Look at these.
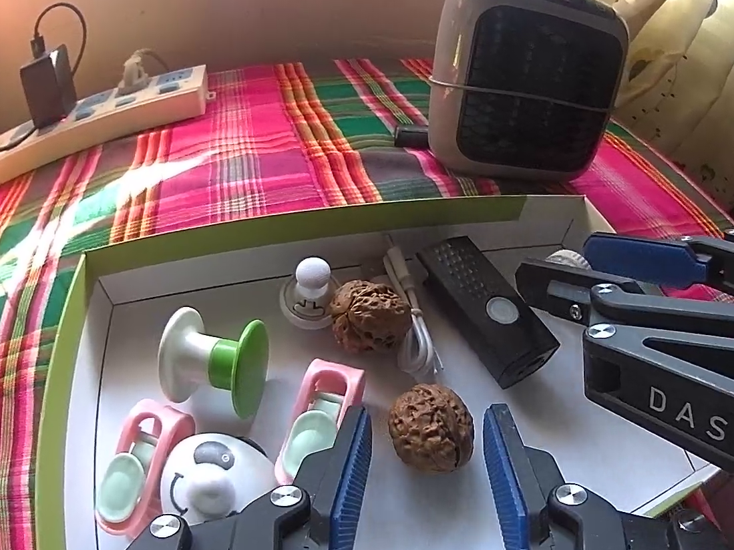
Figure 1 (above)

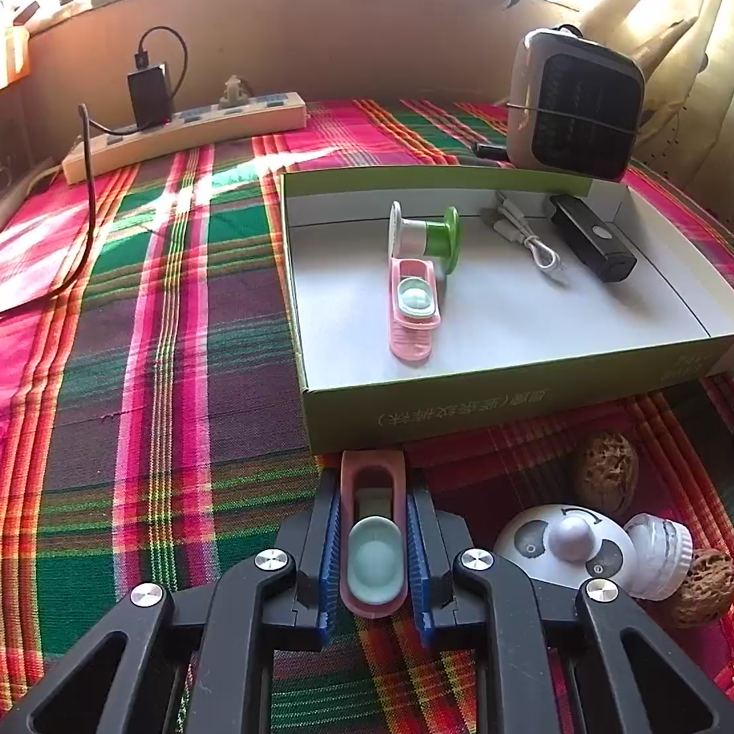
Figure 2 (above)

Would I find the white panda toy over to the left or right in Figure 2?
Right.
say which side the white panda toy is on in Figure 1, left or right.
Left.
